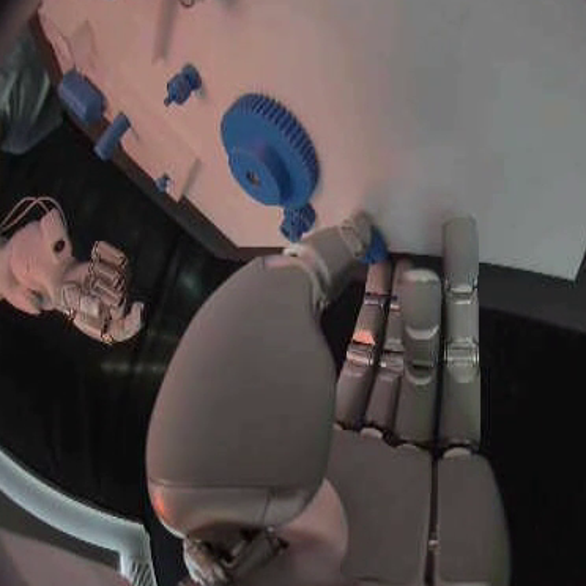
Along the viewing direction, how far away is pixel x=166, y=148?
[A] 7 inches [B] 4 inches
Answer: [A]
How far away from the viewer does pixel x=402, y=237 sit?
[A] 5 inches [B] 8 inches
Answer: [A]
Seen from the camera, which is farther off, pixel x=167, y=118 or pixel x=287, y=100?
[A] pixel x=287, y=100 [B] pixel x=167, y=118
Answer: [B]
Pixel x=189, y=218 or pixel x=278, y=126: which one is farther away from the camera?
[A] pixel x=189, y=218 [B] pixel x=278, y=126
Answer: [A]
Find the depth of pixel x=254, y=101.
[A] 3 inches [B] 2 inches
Answer: [A]
How far is pixel x=189, y=218 away from pixel x=402, y=237?
[A] 71 inches [B] 34 inches [C] 16 inches [D] 8 inches
Answer: [C]
Estimate, in the real 3D scene, the distance from pixel x=167, y=118 to pixel x=254, y=101.
[A] 4 inches [B] 3 inches
Answer: [A]
